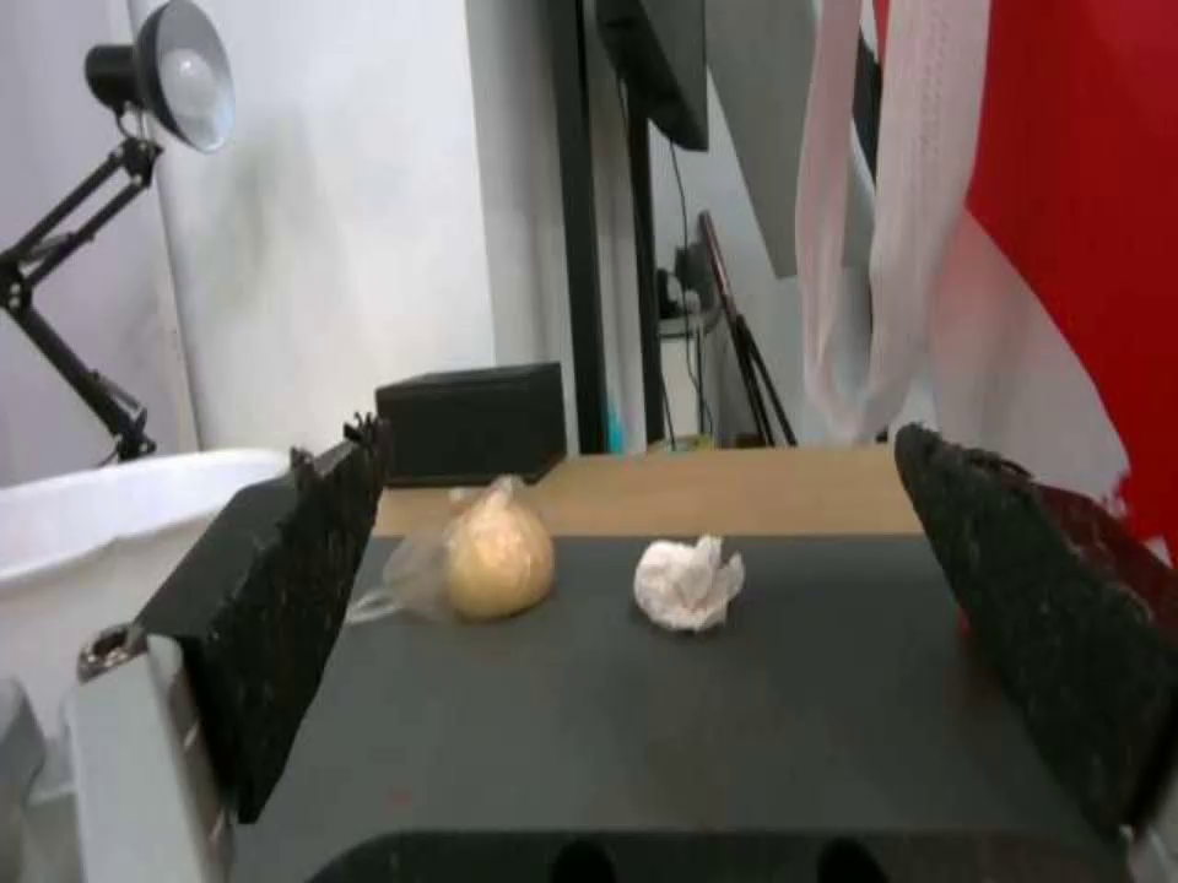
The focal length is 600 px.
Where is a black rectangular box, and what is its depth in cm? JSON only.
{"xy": [474, 422], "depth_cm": 66.9}
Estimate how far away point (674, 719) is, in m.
0.285
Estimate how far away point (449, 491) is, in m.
0.691
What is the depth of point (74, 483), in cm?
41.3
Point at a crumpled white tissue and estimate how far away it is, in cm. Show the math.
Position in the image: (689, 585)
Edge pixels: (633, 583), (744, 583)
Size in pixels = 744 − 633 = 111 px
Real size ≈ 6.9 cm
Depth = focal length × real size ÷ size in pixels = 600 × 6.9 ÷ 111 = 37.3 cm
